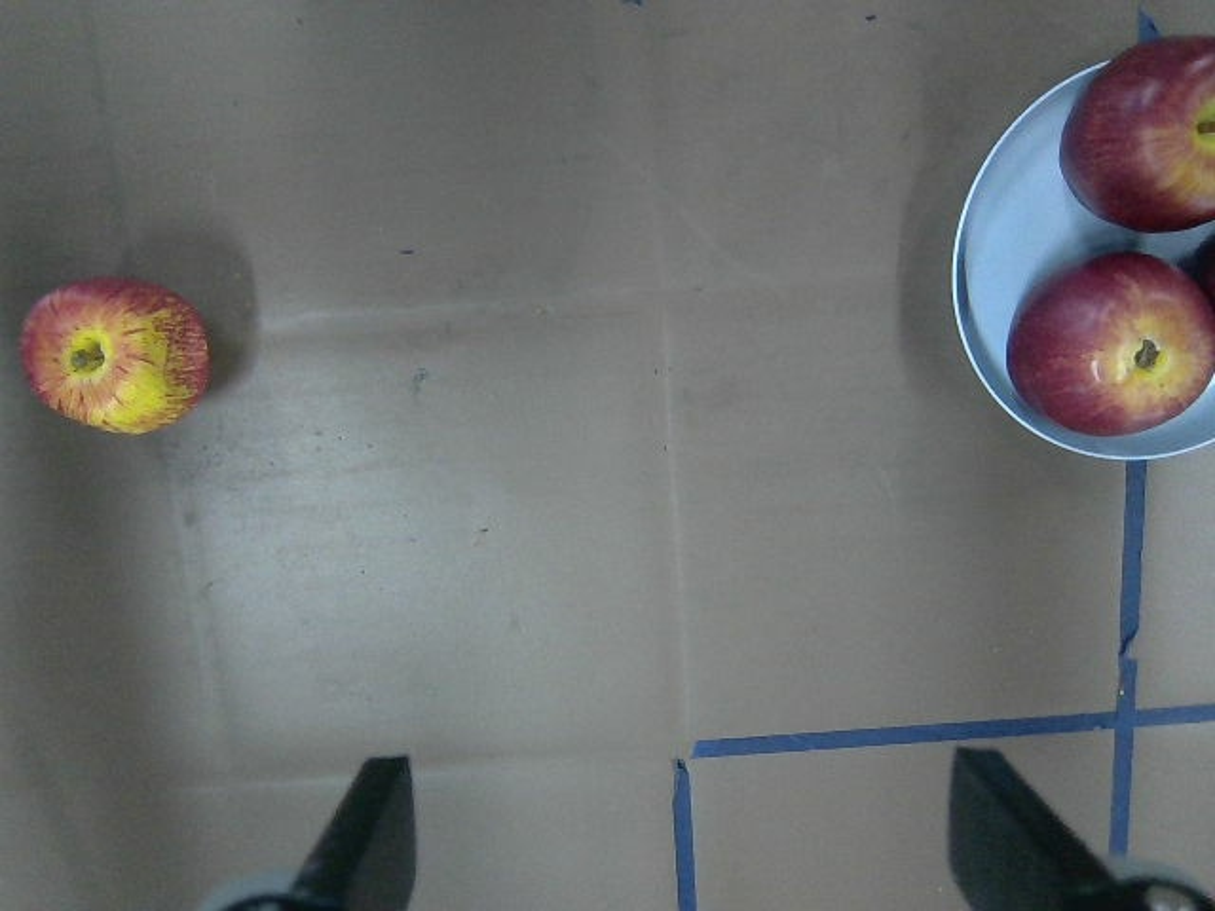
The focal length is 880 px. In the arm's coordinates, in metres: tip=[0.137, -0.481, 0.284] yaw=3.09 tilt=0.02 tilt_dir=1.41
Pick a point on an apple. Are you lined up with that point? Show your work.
Apple: at (116, 359)
Going straight down, the gripper lands at: (641, 501)
Offset right in the image: about -0.222 m
Offset up in the image: about 0.078 m
Image right, in the arm's axes = (cos(yaw), sin(yaw)) = (cos(3.09), sin(3.09)) = (-0.999, 0.052)
Image up, in the arm's axes = (-sin(yaw), cos(yaw)) = (-0.052, -0.999)
Move = offset right * image right + offset up * image up = -0.222 * (-0.999, 0.052) + 0.078 * (-0.052, -0.999) = (0.218, -0.089) m
Goal = tip + move = (0.137, -0.481) + (0.218, -0.089) = (0.355, -0.570) m
Length of the move = sqrt(0.218^2 + (-0.089)^2) = 0.235 m
Lined up (within 0.02 m)? 0.235 >= 0.02, so no
